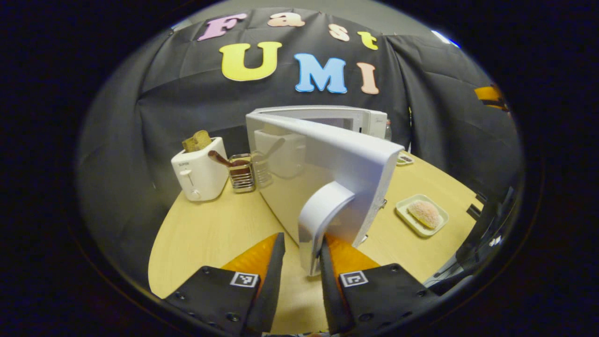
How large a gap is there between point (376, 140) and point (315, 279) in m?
0.262

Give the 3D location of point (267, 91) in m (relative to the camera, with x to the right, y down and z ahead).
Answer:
(-0.171, -0.490, 0.687)

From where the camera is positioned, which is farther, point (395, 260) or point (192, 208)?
point (192, 208)

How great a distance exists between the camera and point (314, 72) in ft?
2.363

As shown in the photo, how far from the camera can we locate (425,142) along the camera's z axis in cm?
83.3

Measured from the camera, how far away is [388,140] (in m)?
0.524

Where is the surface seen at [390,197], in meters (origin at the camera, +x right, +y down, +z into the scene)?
(0.298, 0.096, 0.414)

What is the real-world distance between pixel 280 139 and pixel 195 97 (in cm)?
70.9

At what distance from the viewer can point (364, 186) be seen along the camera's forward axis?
0.098m

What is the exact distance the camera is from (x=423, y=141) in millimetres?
845

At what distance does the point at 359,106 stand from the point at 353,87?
0.173 metres

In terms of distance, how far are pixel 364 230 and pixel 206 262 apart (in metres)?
0.305

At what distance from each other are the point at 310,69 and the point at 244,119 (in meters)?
0.527

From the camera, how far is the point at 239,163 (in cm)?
43.0

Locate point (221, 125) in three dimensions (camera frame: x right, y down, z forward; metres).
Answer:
(-0.408, -0.272, 0.673)

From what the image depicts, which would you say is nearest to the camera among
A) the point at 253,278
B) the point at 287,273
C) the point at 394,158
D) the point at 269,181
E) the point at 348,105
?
the point at 253,278

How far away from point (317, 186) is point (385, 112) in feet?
3.947

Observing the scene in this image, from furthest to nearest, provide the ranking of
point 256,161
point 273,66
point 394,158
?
point 273,66 > point 256,161 > point 394,158

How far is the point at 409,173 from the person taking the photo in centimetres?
53.1

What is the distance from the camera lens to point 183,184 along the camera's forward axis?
350 millimetres

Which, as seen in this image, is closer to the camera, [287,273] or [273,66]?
[287,273]

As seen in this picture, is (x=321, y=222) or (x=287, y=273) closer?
(x=321, y=222)

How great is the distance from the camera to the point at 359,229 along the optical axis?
0.112 meters
